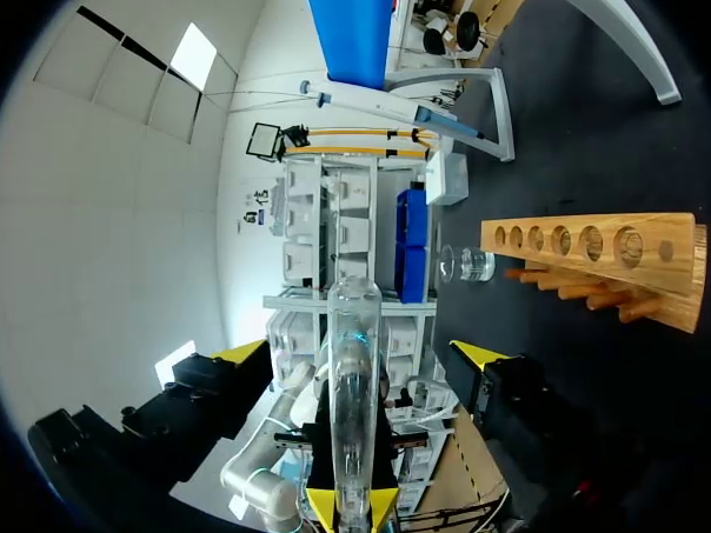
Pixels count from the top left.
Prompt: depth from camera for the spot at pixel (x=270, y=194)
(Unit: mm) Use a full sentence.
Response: The range from the camera to the spot at pixel (x=270, y=194) is 2343 millimetres.

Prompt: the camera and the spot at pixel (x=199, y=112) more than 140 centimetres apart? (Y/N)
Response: Y.

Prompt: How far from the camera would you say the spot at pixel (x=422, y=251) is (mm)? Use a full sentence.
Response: The spot at pixel (x=422, y=251) lies at roughly 1755 millimetres from the camera.

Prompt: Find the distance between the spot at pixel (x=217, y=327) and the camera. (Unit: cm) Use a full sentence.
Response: The z-distance from the camera to the spot at pixel (x=217, y=327) is 250.1 centimetres.

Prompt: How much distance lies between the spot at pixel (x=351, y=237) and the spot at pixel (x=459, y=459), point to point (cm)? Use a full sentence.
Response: As the crow flies, the spot at pixel (x=351, y=237) to the spot at pixel (x=459, y=459) is 231.2 centimetres.

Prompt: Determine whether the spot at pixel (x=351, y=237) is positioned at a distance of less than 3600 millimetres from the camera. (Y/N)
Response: Y.

